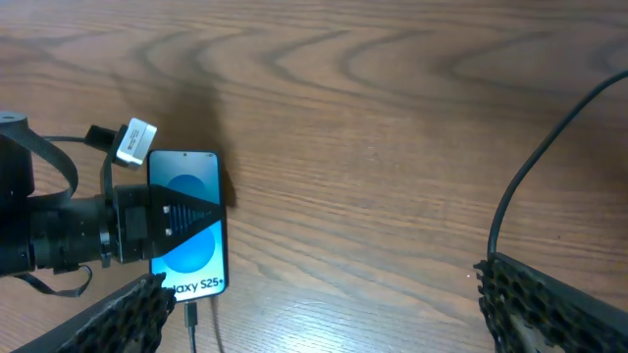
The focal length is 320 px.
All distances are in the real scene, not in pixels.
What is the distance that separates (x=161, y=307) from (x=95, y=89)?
0.470m

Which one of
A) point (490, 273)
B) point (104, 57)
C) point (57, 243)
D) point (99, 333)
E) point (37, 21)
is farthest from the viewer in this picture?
point (37, 21)

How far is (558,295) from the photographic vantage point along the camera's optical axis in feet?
0.229

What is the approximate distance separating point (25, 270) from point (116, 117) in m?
0.247

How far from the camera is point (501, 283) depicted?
0.084 metres

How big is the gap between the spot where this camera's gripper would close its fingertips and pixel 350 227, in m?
0.234

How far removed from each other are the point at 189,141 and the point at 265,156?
4.10 inches

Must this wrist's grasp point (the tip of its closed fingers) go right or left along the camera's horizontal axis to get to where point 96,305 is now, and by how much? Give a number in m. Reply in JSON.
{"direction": "left", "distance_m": 0.049}

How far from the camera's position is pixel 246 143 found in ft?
1.219

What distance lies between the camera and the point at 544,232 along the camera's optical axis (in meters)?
0.279

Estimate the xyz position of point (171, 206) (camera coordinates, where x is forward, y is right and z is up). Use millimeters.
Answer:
(295, -130, -29)

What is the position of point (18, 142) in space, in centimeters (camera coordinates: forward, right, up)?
(22.4, -20.8, 2.3)

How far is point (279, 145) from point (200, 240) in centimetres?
13.2

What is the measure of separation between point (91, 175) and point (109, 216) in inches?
8.10

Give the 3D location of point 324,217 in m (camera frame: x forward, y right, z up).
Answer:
(0.333, 0.014, -0.044)

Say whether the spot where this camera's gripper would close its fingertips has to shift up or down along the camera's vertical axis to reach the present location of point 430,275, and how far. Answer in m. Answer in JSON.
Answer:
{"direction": "down", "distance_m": 0.059}

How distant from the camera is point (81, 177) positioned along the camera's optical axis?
1.407 feet

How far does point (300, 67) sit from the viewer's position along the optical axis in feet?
1.211

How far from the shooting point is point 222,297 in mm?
348

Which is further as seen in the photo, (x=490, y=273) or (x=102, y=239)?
(x=102, y=239)

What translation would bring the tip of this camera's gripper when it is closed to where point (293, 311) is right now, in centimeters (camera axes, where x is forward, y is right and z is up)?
(23.0, -1.7, -10.5)

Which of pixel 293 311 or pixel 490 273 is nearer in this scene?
pixel 490 273

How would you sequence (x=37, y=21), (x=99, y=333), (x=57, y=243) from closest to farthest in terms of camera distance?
(x=99, y=333)
(x=57, y=243)
(x=37, y=21)

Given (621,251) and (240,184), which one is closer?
(621,251)

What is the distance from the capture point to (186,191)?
1.098 ft

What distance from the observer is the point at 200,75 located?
405mm

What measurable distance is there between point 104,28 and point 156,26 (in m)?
0.094
